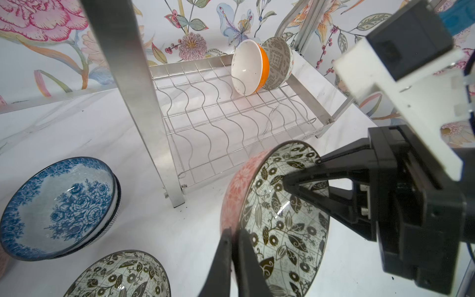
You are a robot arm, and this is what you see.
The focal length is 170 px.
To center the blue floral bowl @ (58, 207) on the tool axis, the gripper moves 25.1 centimetres to the left and 9.3 centimetres down.
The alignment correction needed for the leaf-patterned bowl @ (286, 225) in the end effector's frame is 4.8 centimetres to the right and 4.7 centimetres down.
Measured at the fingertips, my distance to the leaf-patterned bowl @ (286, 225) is 8.2 centimetres.
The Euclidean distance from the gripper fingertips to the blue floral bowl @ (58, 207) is 28.9 centimetres.
